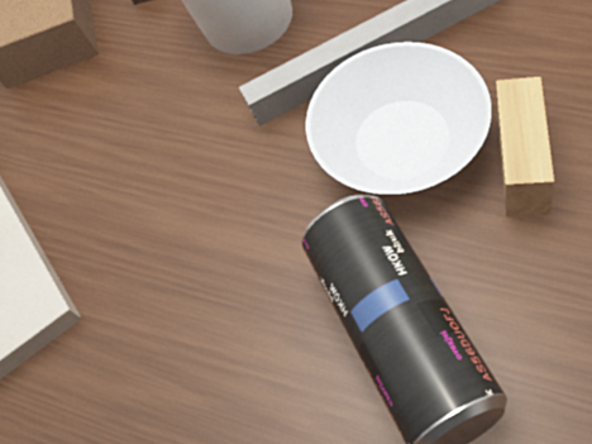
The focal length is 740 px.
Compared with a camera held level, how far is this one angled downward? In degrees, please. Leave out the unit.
58
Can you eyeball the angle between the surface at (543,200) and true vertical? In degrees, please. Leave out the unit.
0
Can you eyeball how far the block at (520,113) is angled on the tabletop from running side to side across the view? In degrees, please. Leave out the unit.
86
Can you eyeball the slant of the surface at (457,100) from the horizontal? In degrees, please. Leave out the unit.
48
